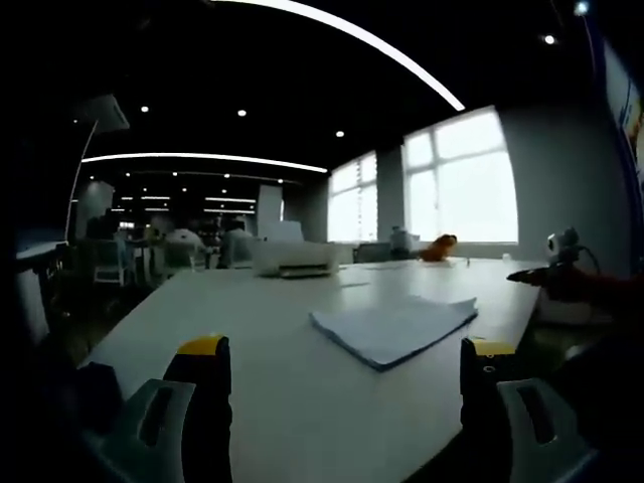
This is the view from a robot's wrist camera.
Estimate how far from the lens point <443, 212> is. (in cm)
264.5 centimetres.
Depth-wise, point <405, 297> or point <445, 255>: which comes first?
Point <405, 297>.
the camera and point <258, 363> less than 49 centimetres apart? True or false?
True.
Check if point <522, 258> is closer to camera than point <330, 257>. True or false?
False.
